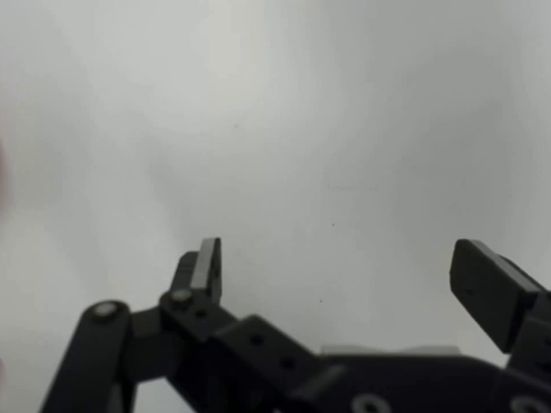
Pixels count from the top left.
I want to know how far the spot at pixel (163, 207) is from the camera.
0.319 m
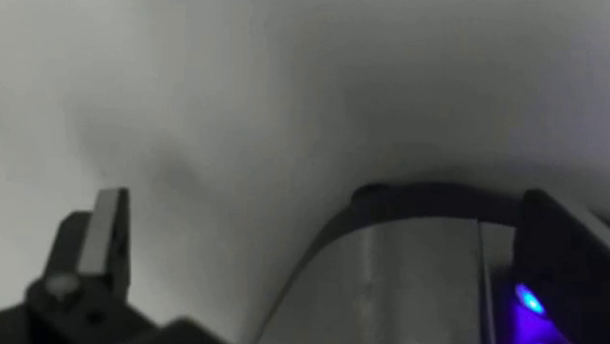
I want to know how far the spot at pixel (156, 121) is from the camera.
0.205 m
